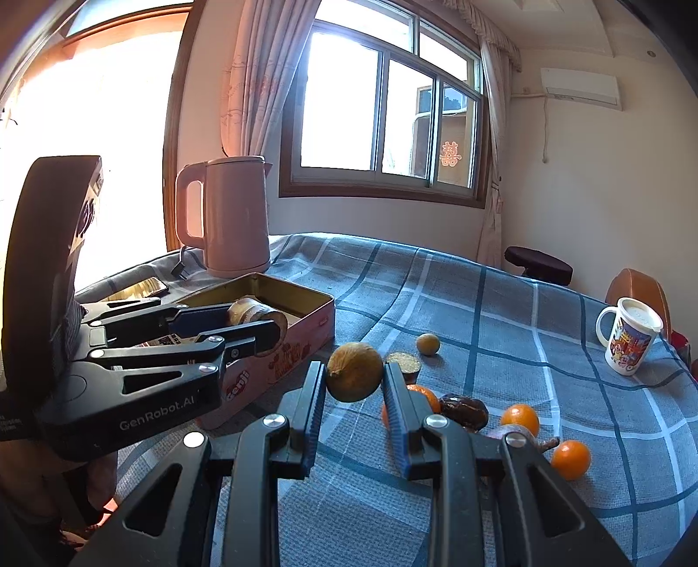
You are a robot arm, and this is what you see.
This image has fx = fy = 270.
To nest the small brownish fruit at [354, 367] onto the pink kettle, which horizontal direction must the small brownish fruit at [354, 367] move as the camera sees it: left or right?
1. left 2. right
=> 1.
Looking from the camera, where would a wedge on the pink kettle stop it from drifting sideways into the small brownish fruit at [354, 367], right or left?
1. left 2. right
=> 2.
